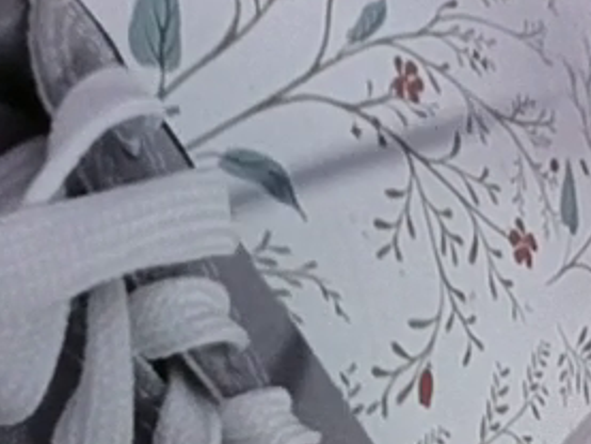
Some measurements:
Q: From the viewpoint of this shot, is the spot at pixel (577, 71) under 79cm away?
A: yes
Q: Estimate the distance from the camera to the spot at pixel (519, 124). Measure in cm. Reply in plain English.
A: The camera sees the spot at pixel (519, 124) at a depth of 26.9cm.
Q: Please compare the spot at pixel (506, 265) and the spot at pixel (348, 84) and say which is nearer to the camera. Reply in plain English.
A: Of the spot at pixel (506, 265) and the spot at pixel (348, 84), the one in front from the camera's view is the spot at pixel (348, 84).
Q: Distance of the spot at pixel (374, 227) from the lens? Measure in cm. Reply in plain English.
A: The range from the camera to the spot at pixel (374, 227) is 19.8cm.
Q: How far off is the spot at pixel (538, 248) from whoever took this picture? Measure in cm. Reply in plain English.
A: In camera coordinates, the spot at pixel (538, 248) has a depth of 26.2cm.
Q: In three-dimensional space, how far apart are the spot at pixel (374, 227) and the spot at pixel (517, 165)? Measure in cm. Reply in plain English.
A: A string stretched from the spot at pixel (374, 227) to the spot at pixel (517, 165) would measure 9.1cm.
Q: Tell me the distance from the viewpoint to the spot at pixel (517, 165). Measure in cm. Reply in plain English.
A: From the viewpoint of this photo, the spot at pixel (517, 165) is 26.2cm away.
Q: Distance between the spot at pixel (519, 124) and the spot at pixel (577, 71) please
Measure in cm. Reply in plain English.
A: Going straight from the spot at pixel (519, 124) to the spot at pixel (577, 71) covers 7.8cm.
